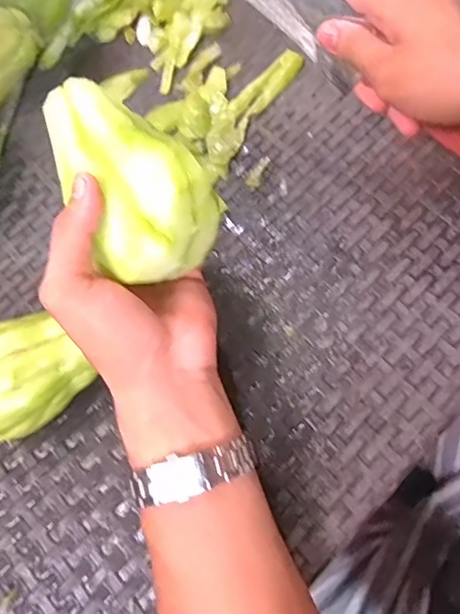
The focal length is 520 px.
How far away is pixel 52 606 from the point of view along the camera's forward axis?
35.3cm

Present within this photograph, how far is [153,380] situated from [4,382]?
109 mm

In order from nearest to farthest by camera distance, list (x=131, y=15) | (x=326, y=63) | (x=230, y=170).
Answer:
1. (x=326, y=63)
2. (x=230, y=170)
3. (x=131, y=15)

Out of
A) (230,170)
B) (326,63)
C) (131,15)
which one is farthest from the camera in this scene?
(131,15)

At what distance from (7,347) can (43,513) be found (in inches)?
4.71

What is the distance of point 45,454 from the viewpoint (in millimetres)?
388

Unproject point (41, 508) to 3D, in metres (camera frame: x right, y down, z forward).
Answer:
(-0.126, 0.134, 0.376)

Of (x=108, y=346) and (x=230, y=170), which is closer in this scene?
(x=108, y=346)

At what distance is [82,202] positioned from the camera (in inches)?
10.65

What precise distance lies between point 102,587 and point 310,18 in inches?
15.09

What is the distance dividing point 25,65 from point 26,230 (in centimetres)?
13.1

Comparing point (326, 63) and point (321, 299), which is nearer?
point (326, 63)

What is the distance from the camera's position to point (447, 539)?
1.686ft

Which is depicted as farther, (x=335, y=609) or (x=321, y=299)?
(x=335, y=609)

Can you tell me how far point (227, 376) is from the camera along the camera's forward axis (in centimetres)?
37.8

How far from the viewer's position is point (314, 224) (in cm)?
39.9

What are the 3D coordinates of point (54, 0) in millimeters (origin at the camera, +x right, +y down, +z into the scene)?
(-145, -253, 415)

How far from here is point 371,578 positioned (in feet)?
1.58

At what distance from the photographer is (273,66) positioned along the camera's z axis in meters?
0.43

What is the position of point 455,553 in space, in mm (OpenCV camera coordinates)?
(195, 211, 468)

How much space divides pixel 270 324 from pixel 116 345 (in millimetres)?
138

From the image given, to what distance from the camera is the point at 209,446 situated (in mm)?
288

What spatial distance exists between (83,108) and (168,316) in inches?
5.04
